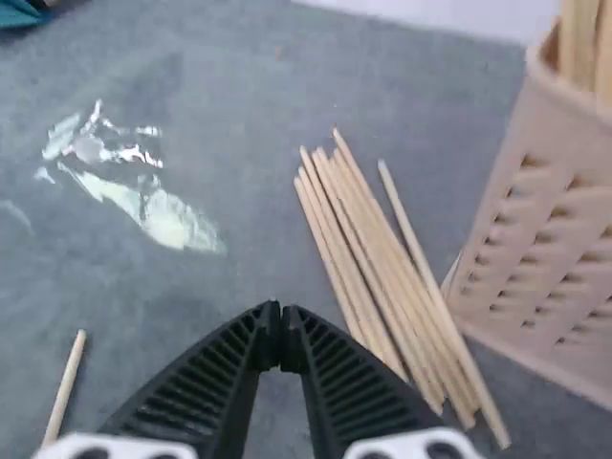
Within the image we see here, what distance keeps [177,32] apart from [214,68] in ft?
0.259

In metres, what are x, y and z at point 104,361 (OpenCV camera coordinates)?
(-0.118, 0.074, 0.242)

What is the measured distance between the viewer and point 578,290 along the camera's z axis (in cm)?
17.2

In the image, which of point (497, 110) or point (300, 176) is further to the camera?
point (497, 110)

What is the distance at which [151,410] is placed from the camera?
83mm

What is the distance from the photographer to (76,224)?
29.8 cm

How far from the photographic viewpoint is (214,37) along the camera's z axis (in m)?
0.427

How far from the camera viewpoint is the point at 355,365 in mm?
100

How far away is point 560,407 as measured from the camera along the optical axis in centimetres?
21.9

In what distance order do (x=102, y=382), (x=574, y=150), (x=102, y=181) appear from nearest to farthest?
1. (x=574, y=150)
2. (x=102, y=382)
3. (x=102, y=181)

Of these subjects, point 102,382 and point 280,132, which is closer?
point 102,382

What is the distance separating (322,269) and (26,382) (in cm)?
17.7

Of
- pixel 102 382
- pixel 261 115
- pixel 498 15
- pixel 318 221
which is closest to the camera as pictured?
pixel 102 382

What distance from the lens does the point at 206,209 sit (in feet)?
0.989

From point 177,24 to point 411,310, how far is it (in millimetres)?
379

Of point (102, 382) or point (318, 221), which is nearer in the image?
point (102, 382)

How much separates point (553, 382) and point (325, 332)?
0.568ft

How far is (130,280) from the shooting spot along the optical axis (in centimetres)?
27.2

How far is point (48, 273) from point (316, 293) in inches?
6.79

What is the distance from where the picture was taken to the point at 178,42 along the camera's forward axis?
0.424 meters

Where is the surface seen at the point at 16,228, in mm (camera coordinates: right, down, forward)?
(-206, -1, 298)

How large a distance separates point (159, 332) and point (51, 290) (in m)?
0.079

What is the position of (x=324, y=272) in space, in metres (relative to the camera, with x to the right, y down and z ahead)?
(0.006, 0.026, 0.270)
